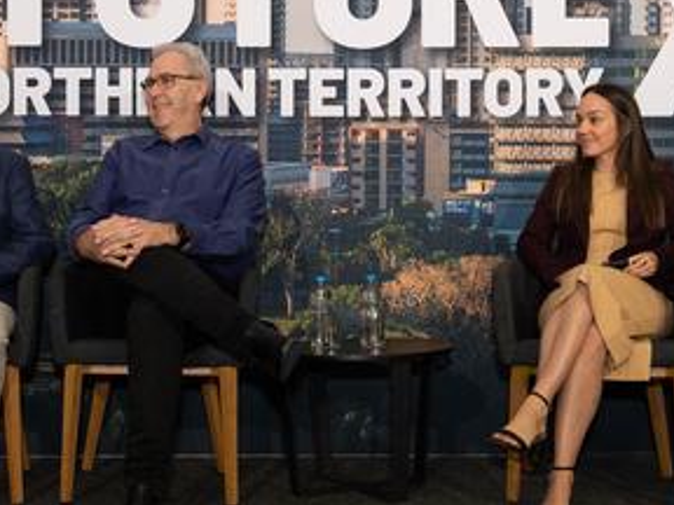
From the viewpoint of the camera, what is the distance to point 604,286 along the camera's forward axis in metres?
4.53

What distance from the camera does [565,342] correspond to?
177 inches

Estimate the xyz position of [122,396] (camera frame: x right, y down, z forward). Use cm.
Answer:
(-70, 47, 534)

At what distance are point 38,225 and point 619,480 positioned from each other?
1.92m

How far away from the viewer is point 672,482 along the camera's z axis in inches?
199

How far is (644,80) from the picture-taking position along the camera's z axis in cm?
548

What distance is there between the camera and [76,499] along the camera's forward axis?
15.3 ft

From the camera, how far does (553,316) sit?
461 cm

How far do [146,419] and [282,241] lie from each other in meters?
1.27

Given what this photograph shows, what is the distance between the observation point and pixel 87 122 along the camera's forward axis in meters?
5.30

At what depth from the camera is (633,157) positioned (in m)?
4.83

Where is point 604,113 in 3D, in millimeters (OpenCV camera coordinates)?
(780, -408, 4824)

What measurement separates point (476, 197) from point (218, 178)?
1044 mm

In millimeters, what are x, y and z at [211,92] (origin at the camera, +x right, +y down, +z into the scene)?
(-406, -521, 5280)

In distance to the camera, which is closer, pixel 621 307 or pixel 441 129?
pixel 621 307

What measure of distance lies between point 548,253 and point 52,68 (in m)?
1.72

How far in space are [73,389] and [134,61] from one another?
1.26m

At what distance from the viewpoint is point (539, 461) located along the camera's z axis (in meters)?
5.07

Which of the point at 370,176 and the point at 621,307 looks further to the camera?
the point at 370,176

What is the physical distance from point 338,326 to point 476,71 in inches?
38.1
